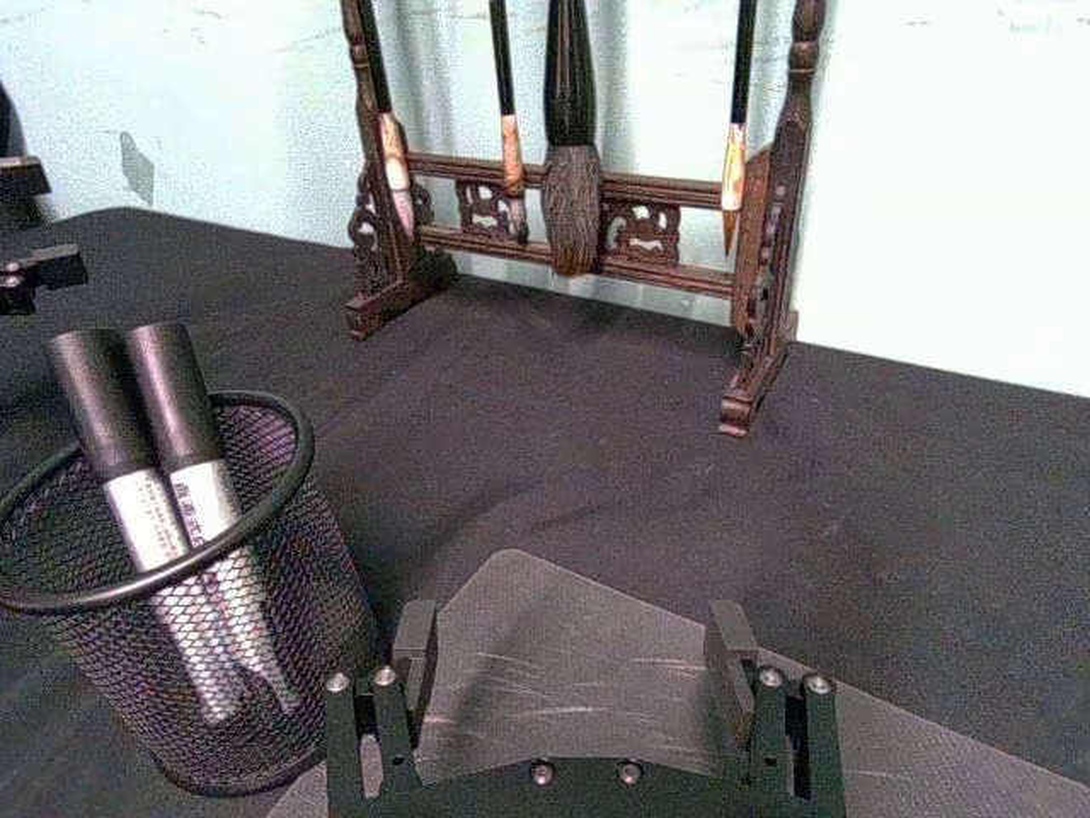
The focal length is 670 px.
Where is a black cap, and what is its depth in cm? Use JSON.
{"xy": [160, 350], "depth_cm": 20.1}
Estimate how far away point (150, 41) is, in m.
0.586
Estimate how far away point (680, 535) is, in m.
0.277
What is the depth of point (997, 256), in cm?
31.5
